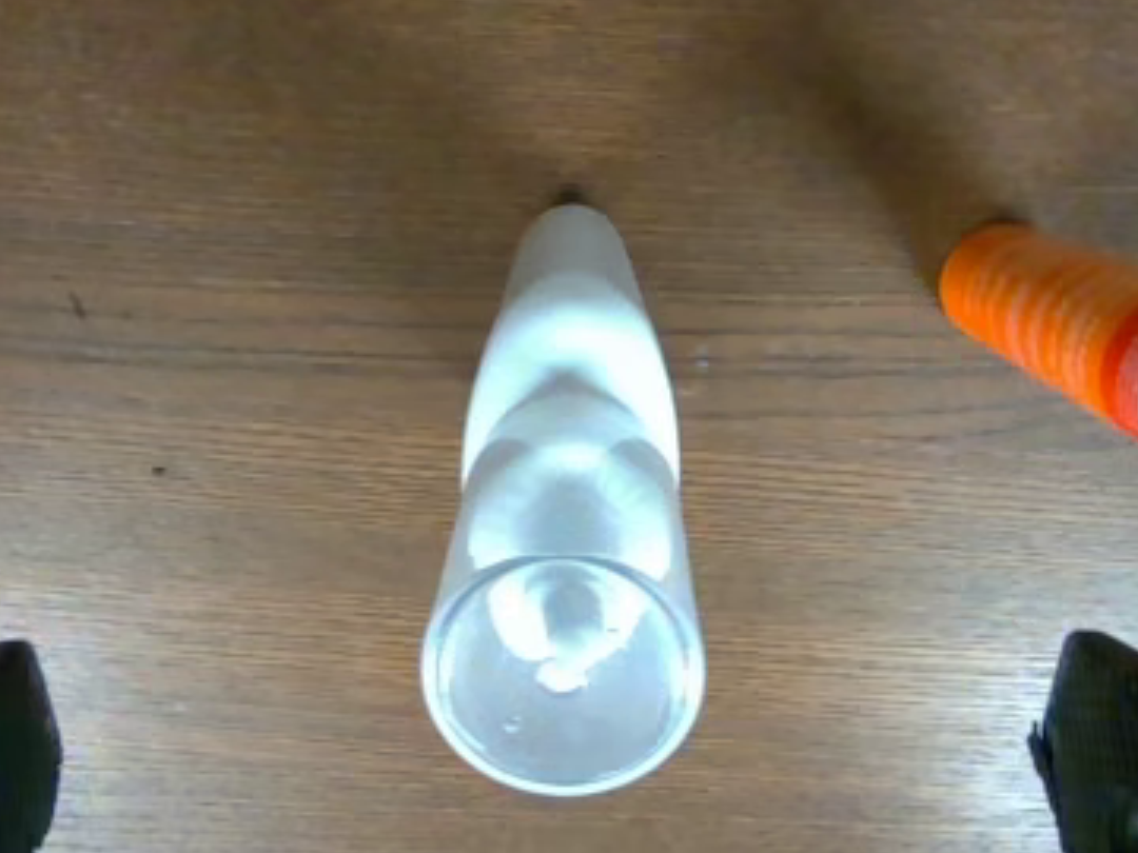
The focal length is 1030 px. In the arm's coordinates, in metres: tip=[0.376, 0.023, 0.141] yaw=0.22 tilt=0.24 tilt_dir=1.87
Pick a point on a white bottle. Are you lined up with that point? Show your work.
White bottle: pixel (567, 642)
Going straight down, the gripper lands at: (554, 617)
Error right in the image ~ 0.002 m
Error up in the image ~ -0.002 m
Image right, in the arm's axes = (cos(yaw), sin(yaw)) = (cos(0.22), sin(0.22)) = (0.976, 0.218)
Image up, in the arm's axes = (-sin(yaw), cos(yaw)) = (-0.218, 0.976)
Move = error right * image right + error up * image up = 0.002 * (0.976, 0.218) + (-0.002) * (-0.218, 0.976) = (0.002, -0.002) m
New position = tip + move = (0.376, 0.023) + (0.002, -0.002) = (0.378, 0.021) m
Distance to move = sqrt(0.002**2 + (-0.002)**2) = 0.003 m
Lined up (within 0.02 m)? 0.003 < 0.02, so yes
